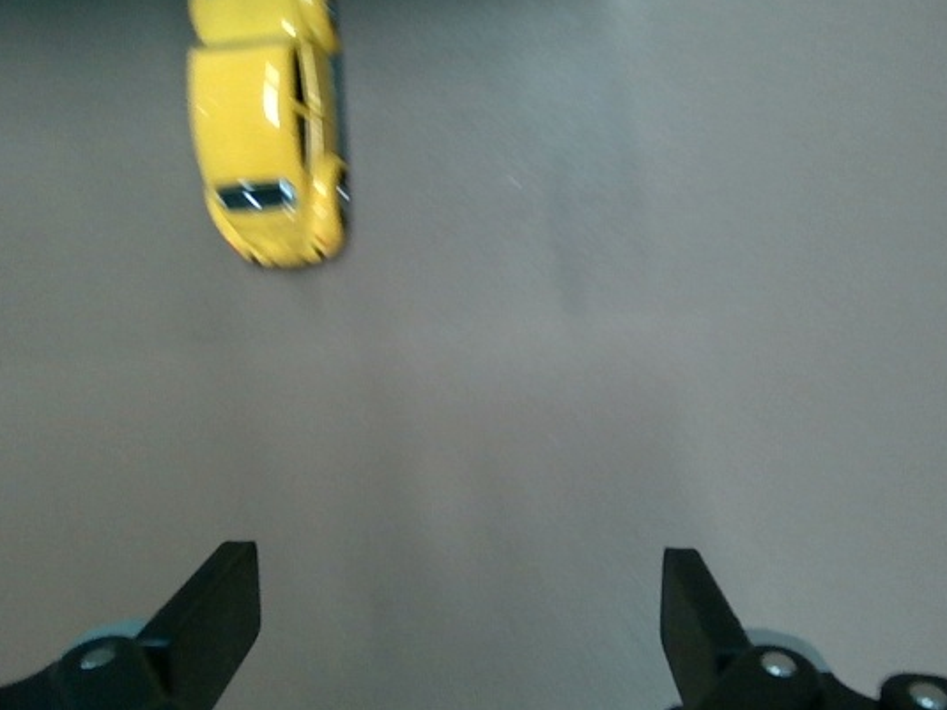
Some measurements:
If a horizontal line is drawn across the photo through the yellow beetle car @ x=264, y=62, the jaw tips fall below it.
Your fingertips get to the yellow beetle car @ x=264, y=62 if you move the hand 6.9cm left, 14.3cm up and 7.3cm forward.
